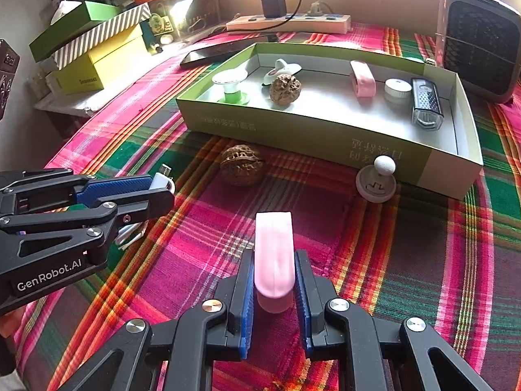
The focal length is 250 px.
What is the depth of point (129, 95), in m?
0.334
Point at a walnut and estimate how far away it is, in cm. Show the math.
Pixel: (240, 162)
Edges: (220, 165), (263, 165)
Size in the image = 263 - 220 = 43 px
Physical size ~ 2.9 cm
Depth = focal length * physical size / size in the image = 250 * 2.9 / 43 = 16.9 cm
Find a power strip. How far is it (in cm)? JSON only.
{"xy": [329, 23], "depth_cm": 37.8}
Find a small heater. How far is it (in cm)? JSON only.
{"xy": [465, 51], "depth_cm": 19.2}
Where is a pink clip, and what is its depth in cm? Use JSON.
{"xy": [274, 278], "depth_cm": 10.3}
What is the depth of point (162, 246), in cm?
15.2
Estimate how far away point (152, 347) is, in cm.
6.2
